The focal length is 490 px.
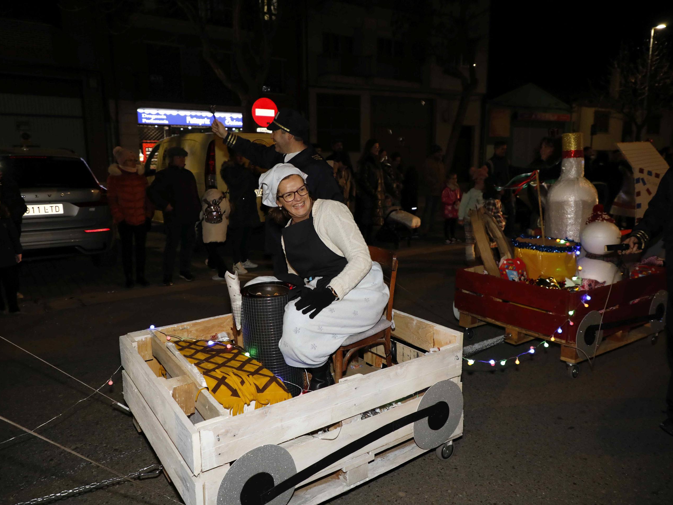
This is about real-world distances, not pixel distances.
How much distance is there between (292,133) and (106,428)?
2.53m

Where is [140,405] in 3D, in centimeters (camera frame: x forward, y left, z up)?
(277, 112, -87)

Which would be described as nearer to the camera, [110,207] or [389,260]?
[389,260]

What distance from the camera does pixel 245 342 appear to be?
3194mm

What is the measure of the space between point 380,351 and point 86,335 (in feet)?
10.5

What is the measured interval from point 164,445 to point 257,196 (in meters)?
6.54

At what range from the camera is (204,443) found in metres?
2.02

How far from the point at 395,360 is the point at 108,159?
17962 mm

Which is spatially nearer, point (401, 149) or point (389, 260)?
point (389, 260)

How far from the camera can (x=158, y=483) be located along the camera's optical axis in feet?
9.17

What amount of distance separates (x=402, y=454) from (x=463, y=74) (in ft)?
90.2

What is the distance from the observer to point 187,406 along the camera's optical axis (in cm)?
256

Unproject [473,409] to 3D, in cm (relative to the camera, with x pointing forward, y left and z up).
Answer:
(365, -102, -117)

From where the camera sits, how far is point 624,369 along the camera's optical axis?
434cm

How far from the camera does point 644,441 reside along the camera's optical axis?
3.23 metres

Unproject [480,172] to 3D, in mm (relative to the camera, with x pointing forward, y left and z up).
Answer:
(9094, -2658, 1478)

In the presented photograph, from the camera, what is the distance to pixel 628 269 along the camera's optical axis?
189 inches

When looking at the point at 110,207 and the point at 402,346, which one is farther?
the point at 110,207

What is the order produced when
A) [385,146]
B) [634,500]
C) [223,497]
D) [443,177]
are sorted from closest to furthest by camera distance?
1. [223,497]
2. [634,500]
3. [443,177]
4. [385,146]

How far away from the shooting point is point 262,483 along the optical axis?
2.22 metres

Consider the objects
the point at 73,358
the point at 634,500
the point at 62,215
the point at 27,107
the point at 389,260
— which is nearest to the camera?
the point at 634,500

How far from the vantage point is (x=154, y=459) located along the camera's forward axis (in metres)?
3.00

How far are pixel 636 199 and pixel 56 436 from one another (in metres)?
5.31
